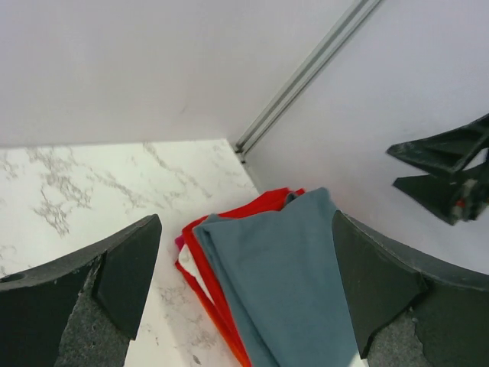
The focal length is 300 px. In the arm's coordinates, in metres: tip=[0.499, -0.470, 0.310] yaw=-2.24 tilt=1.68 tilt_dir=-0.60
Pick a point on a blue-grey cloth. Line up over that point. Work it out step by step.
Blue-grey cloth: pixel (272, 259)
Going straight down, the gripper lands at: (101, 366)
Offset right in the image ≈ 0.127 m
Offset up in the image ≈ 0.102 m
Image right, in the arm's axes = (cos(yaw), sin(yaw)) = (cos(-2.24), sin(-2.24)) = (-0.620, -0.784)
Image up, in the arm's axes = (-sin(yaw), cos(yaw)) = (0.784, -0.620)
Move = offset right × image right + offset up × image up = 0.127 × (-0.620, -0.784) + 0.102 × (0.784, -0.620) = (0.001, -0.163) m
Goal = tip + move = (0.499, -0.470) + (0.001, -0.163) = (0.500, -0.633) m
Distance to move = √(0.001² + (-0.163)²) = 0.163 m
Lined up before moving (within 0.02 m)? 0.163 ≥ 0.02, so no
